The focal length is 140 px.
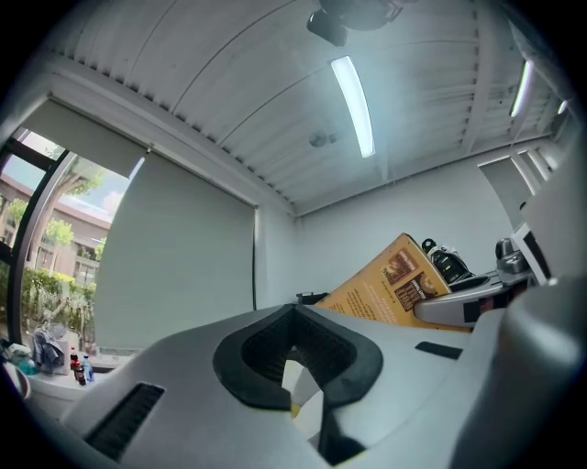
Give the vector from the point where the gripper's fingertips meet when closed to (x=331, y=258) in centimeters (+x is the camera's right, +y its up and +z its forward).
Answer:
(69.8, -38.7, 240.0)

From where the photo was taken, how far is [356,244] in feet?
7.74

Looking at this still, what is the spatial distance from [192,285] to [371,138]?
2471mm

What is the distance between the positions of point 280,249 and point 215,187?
4.488 ft

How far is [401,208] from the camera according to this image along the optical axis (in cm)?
209.4

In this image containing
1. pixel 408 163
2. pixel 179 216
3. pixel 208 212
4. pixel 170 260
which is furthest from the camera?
pixel 408 163

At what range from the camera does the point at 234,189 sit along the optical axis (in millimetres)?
1879

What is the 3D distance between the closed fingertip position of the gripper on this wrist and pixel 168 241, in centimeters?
153.9

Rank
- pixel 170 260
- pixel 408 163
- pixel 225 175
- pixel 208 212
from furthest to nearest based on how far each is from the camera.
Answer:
pixel 408 163 → pixel 225 175 → pixel 208 212 → pixel 170 260

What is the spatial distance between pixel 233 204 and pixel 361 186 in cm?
230.7

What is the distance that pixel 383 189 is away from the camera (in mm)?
2351

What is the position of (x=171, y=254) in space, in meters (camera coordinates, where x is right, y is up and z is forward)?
(-1.167, -0.181, 1.059)

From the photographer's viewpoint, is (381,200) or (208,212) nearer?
(208,212)

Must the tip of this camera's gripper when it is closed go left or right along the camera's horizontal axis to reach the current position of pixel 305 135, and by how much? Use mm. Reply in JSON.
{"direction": "right", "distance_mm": 150}

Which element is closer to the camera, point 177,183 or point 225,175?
point 177,183

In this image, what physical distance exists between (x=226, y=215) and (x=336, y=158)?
184.4 cm

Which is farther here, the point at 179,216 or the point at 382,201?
the point at 382,201

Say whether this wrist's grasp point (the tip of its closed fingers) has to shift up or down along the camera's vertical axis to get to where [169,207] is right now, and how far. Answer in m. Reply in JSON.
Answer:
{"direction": "up", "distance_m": 0.340}

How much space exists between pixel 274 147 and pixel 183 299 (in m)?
2.08

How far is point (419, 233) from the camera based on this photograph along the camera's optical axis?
6.022ft

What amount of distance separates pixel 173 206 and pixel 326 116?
200.5cm

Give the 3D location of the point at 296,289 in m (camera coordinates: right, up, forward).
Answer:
(0.053, -0.959, 2.365)

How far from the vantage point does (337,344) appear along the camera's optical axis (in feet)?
0.22

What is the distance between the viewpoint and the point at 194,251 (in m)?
1.29

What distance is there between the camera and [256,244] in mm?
2111

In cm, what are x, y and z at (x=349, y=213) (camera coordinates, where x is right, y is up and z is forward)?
(109.8, 41.9, 257.8)

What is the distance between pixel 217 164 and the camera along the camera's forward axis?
159.7 centimetres
